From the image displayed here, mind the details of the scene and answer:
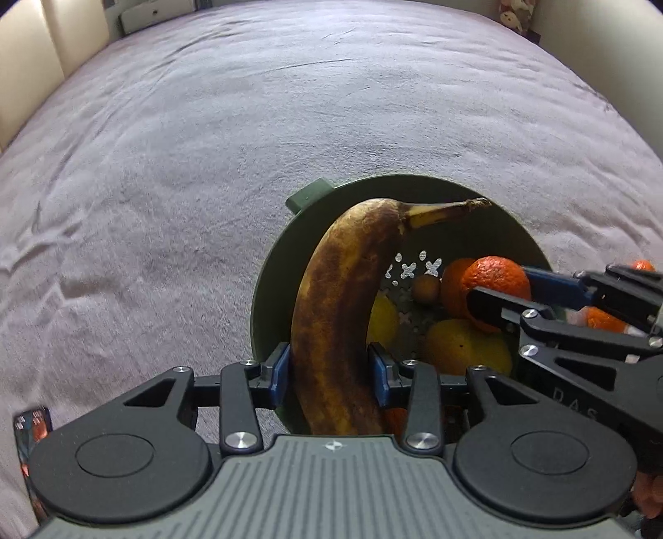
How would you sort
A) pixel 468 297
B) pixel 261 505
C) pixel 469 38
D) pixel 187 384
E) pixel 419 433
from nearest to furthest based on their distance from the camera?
pixel 261 505 → pixel 419 433 → pixel 187 384 → pixel 468 297 → pixel 469 38

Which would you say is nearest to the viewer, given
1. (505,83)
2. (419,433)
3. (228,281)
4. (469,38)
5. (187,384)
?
(419,433)

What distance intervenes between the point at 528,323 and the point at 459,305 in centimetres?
7.4

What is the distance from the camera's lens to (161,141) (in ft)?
1.220

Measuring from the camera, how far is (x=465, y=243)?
0.670 ft

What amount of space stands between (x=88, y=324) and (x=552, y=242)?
1.637ft

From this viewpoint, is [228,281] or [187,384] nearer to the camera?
[187,384]

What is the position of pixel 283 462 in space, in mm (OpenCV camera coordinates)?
(-11, 39, 57)

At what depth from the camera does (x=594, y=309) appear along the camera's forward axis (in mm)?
127

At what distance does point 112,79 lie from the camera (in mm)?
571

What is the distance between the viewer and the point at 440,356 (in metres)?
0.188

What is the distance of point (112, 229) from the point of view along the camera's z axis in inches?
11.37

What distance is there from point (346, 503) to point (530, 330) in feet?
0.343

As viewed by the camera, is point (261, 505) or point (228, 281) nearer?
point (261, 505)

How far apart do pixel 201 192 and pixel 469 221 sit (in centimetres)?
27.2

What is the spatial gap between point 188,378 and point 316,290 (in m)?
0.069

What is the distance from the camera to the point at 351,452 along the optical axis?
0.060 metres

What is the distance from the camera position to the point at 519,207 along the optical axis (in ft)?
1.009

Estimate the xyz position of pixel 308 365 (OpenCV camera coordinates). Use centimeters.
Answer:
(-1.1, 3.8, 13.2)

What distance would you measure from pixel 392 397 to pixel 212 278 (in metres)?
0.208

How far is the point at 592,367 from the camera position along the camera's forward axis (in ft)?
0.250

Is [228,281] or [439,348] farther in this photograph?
[228,281]

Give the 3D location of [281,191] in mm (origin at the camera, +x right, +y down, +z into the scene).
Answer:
(-54, -89, 313)
